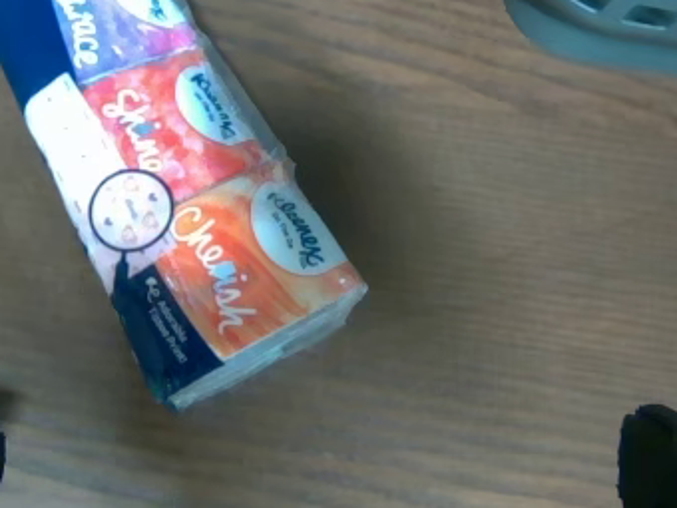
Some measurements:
1. What is the depth gap between the gripper fingertips and the Kleenex tissue pack, along the approach direction only?
about 12.3 centimeters
2. If the gripper were to line up with the Kleenex tissue pack, would it shift left or right?
left
